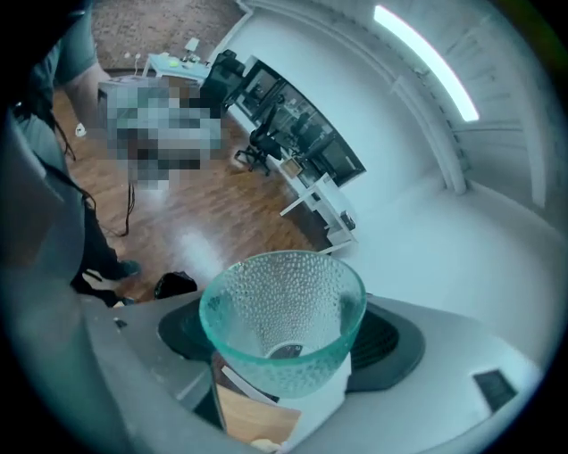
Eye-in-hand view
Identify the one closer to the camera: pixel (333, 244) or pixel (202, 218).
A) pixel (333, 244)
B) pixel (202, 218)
B
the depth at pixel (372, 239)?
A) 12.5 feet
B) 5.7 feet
B
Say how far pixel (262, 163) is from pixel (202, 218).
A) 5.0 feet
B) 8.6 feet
A
